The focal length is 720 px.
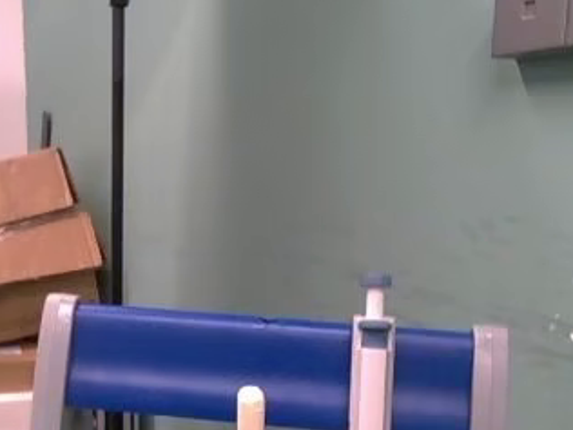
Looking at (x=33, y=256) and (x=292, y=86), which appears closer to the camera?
(x=292, y=86)

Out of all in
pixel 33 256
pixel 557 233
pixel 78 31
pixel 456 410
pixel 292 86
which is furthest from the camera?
pixel 78 31

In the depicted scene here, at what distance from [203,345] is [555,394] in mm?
496

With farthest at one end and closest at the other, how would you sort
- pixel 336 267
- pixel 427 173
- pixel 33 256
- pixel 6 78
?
pixel 6 78 > pixel 33 256 > pixel 336 267 > pixel 427 173

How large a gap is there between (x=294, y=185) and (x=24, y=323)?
908 mm

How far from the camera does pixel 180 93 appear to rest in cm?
149.7

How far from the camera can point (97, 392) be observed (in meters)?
0.45

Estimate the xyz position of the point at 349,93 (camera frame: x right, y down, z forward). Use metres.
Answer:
(0.086, -0.170, 1.065)

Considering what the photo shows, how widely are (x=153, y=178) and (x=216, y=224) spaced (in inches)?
11.91

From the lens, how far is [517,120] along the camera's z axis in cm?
83.7

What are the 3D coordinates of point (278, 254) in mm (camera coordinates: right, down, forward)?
(-15, 69, 1220)

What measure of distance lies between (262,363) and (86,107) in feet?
5.55

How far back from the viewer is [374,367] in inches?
16.48

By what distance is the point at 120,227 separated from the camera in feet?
3.63

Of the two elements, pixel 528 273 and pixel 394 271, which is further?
pixel 394 271

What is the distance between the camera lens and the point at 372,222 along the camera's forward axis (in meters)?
1.03

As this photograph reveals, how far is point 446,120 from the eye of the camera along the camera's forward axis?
0.92m

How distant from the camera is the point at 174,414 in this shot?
0.45 meters

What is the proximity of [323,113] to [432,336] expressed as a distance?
701mm

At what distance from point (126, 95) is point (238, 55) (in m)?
0.52

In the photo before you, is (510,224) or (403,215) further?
(403,215)

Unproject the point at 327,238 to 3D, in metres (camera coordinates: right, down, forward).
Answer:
(0.060, 0.038, 1.112)

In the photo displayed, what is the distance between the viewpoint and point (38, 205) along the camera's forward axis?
1.70 metres
